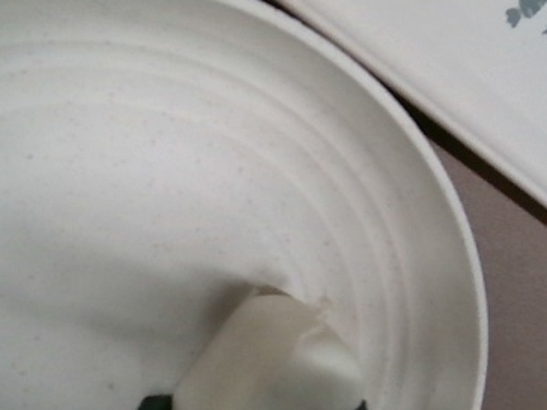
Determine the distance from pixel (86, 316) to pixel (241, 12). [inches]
3.3
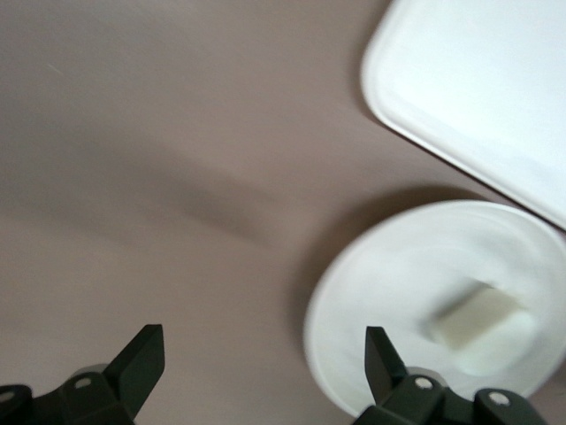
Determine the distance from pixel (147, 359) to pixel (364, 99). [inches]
7.3
